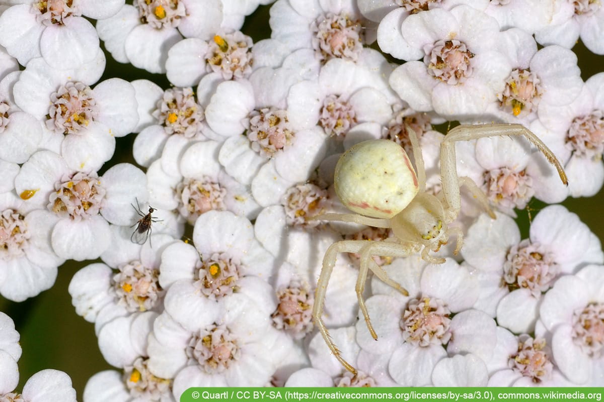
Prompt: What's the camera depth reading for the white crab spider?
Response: 2.7 inches

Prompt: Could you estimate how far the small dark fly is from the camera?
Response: 2.7 inches

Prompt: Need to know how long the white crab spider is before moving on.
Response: 0.7 inches

